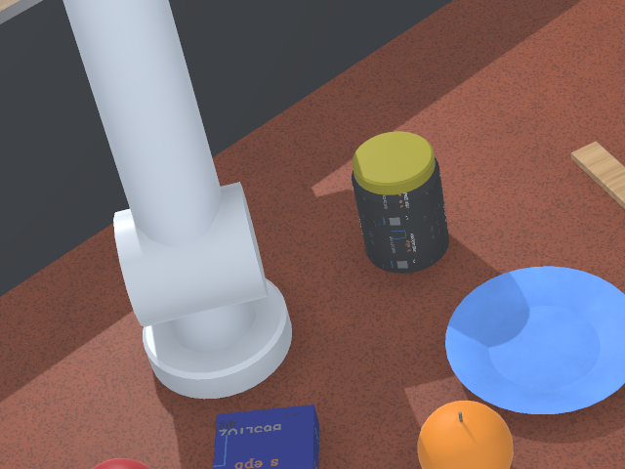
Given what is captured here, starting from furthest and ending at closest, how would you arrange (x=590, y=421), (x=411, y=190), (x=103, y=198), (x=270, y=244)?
(x=103, y=198) → (x=270, y=244) → (x=411, y=190) → (x=590, y=421)

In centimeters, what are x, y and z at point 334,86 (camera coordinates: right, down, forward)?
(2.5, -16.6, 146.1)

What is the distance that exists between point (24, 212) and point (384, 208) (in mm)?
400

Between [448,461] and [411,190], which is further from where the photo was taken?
[411,190]

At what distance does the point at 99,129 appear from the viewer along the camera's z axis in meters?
1.355

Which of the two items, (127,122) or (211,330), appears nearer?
(127,122)

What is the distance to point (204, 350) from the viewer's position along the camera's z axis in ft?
3.786

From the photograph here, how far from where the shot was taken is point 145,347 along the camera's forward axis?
3.855 feet

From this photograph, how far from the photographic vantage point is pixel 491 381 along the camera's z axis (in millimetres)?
1108

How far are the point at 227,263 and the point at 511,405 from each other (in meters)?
0.263

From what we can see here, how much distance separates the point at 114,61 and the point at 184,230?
0.516ft

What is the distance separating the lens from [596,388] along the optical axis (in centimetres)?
108.0

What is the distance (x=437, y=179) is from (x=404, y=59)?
33.3 cm

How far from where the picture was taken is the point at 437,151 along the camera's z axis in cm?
135.0

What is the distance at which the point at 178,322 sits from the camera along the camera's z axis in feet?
3.736

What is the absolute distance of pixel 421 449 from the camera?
40.19 inches

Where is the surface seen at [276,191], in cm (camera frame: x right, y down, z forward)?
(-3.7, -4.5, 134.9)

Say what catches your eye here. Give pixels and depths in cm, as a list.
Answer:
- plate (540, 340): 113.9 cm
